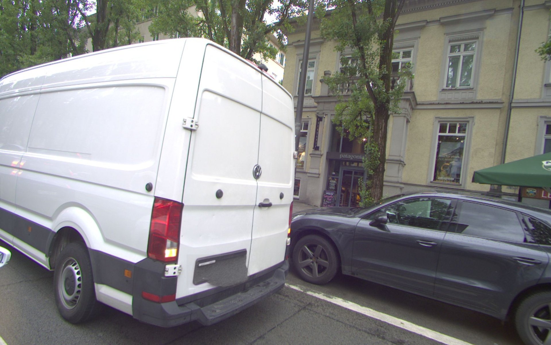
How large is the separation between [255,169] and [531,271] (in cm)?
317

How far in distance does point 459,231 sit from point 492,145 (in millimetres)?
11745

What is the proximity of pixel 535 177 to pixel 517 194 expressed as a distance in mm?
6999

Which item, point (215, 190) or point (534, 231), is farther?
point (534, 231)

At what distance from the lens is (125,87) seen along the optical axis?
2.46 meters

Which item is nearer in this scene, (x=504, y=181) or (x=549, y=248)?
(x=549, y=248)

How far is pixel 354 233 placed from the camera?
404 centimetres

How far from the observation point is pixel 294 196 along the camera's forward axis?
3.34 metres

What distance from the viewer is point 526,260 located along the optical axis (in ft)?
10.2

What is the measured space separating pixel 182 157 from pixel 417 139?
14.4m

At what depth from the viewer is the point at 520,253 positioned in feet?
10.4

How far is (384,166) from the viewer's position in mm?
8715

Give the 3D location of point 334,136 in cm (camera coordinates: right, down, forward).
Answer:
(333, -241, 1644)

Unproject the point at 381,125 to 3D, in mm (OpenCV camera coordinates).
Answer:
(3204, -1599, 8634)

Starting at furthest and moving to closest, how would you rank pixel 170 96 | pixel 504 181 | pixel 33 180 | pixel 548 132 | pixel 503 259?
pixel 548 132, pixel 504 181, pixel 503 259, pixel 33 180, pixel 170 96

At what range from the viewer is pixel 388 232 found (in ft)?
12.5

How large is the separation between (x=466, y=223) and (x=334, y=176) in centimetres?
1146

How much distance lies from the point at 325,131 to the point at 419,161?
4.87 metres

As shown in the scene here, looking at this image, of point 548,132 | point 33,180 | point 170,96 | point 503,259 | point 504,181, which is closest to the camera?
point 170,96

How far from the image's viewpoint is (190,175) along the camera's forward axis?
2.11 m

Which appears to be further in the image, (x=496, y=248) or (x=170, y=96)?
(x=496, y=248)

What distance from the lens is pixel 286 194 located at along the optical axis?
324 centimetres

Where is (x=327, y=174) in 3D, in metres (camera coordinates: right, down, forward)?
(2.69, -0.30, 15.10)
